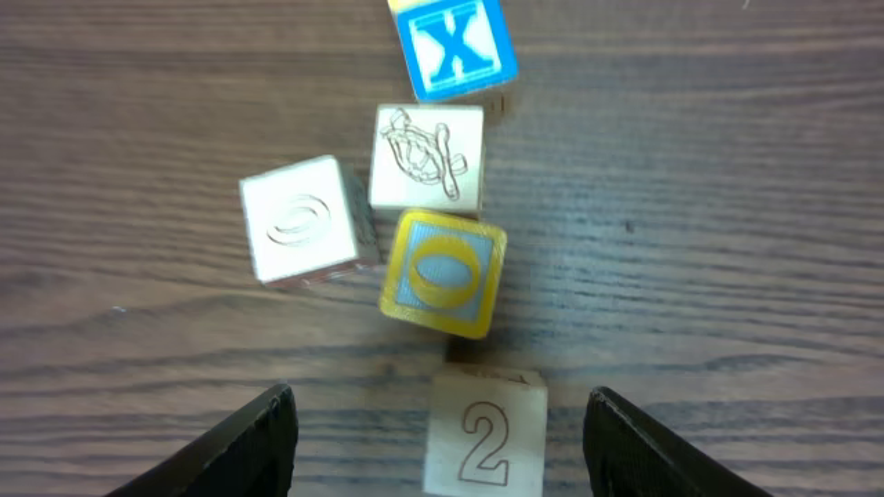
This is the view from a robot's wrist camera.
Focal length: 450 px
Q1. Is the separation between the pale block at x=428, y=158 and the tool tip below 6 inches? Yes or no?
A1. Yes

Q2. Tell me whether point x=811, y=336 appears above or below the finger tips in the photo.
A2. Above

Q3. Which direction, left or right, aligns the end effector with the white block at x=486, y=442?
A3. right

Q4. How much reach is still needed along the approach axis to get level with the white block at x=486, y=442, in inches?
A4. 0.4

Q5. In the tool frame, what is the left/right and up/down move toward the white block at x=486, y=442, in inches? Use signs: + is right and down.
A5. (0.5, 0.8)

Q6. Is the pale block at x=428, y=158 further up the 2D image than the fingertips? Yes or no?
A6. Yes

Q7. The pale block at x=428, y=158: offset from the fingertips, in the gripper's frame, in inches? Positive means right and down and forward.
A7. (-0.1, -1.6, 2.0)

